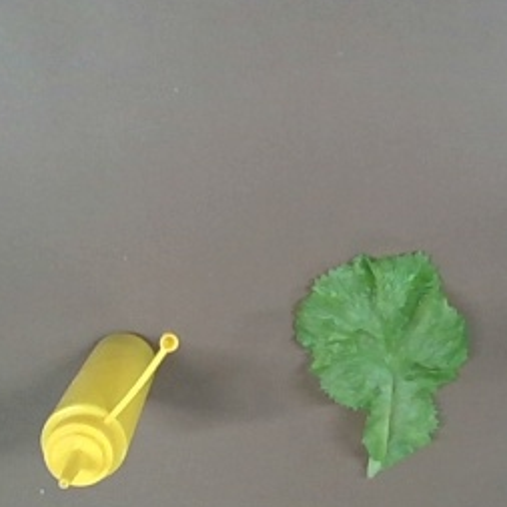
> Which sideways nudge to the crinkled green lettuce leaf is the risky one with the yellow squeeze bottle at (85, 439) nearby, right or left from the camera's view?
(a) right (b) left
(b) left
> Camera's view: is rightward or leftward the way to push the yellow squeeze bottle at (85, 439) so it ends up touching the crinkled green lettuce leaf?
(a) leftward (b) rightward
(b) rightward
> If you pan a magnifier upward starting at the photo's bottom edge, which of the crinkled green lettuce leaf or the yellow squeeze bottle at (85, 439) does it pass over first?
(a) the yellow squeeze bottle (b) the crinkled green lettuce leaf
(a) the yellow squeeze bottle
